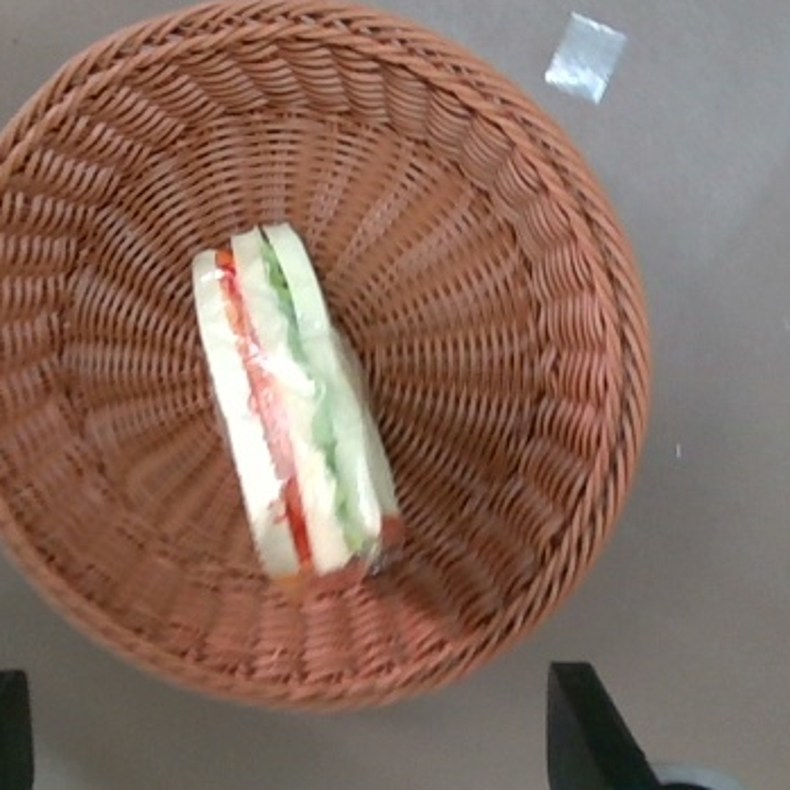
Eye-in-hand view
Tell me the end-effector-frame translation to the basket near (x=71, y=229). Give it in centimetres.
left 11.1; up 7.0; forward 24.5
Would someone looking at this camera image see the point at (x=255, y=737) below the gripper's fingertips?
yes
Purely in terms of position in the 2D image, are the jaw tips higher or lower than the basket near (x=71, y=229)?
lower
